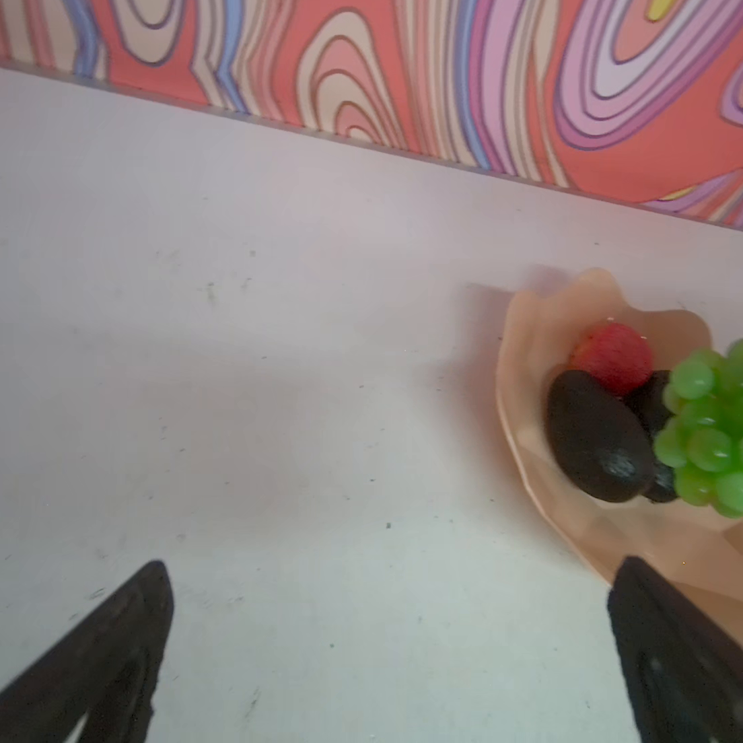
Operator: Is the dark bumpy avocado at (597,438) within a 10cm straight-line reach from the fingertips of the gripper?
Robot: no
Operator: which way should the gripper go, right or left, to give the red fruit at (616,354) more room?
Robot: left
